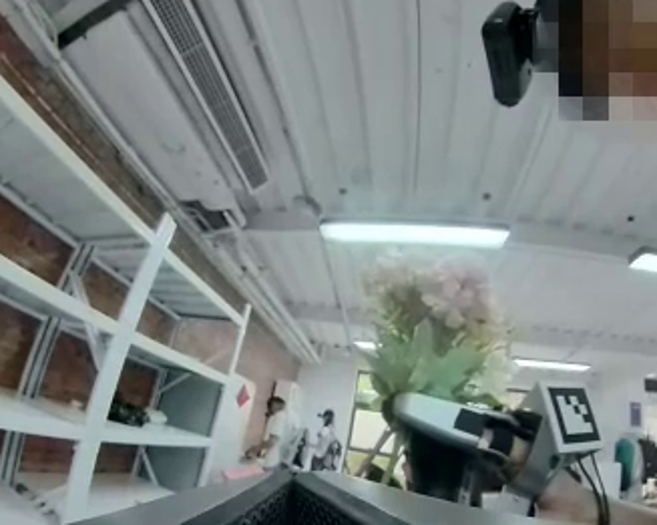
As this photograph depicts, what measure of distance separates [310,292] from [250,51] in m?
2.937

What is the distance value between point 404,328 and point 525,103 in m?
1.909

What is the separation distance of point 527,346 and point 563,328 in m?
0.561

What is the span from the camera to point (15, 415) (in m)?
0.548

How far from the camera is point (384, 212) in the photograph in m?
2.495

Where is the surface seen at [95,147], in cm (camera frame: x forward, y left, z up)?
(153.4, 136.8, 76.4)

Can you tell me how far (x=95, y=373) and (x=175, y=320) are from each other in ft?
2.698

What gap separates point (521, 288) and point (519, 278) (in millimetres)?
215

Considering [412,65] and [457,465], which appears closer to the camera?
[457,465]

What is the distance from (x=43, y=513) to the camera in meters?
0.608

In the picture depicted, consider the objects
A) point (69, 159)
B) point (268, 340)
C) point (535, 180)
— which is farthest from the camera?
point (268, 340)

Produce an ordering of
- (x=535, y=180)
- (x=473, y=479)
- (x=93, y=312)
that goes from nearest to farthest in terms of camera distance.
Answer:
(x=473, y=479) → (x=93, y=312) → (x=535, y=180)

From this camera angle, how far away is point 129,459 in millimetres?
1552

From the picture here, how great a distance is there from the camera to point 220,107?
1.540m

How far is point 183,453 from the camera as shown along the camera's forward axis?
1641mm

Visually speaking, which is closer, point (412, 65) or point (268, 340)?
point (412, 65)

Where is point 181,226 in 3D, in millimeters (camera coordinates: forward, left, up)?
(2356, 1191, 333)

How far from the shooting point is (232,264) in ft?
8.892

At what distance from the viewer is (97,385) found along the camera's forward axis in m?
0.880

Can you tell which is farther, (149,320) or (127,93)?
(149,320)

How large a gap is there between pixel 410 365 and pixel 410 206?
7.478 feet

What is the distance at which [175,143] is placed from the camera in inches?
65.66

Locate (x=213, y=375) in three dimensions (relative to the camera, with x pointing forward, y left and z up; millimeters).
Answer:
(1685, 700, -680)
